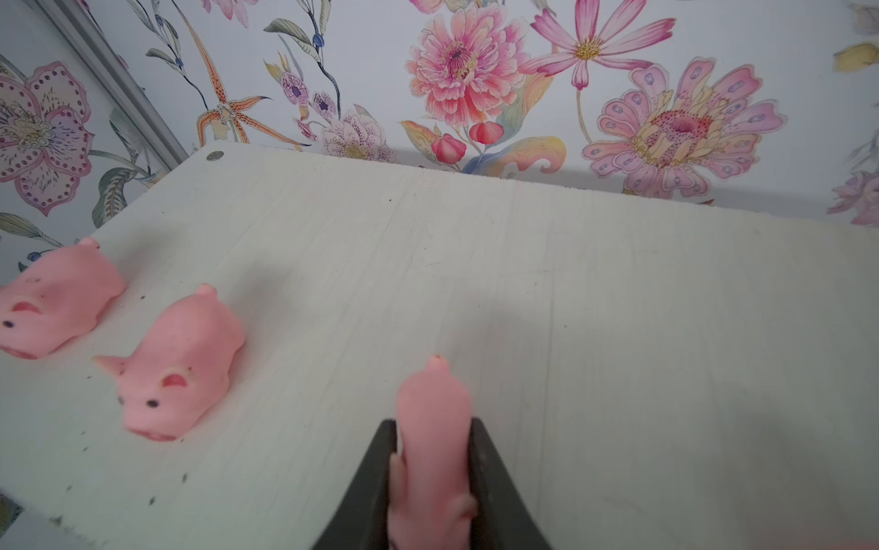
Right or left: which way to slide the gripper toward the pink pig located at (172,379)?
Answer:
Pretty sure it's left.
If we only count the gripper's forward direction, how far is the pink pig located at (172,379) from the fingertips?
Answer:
Still 0.010 meters.
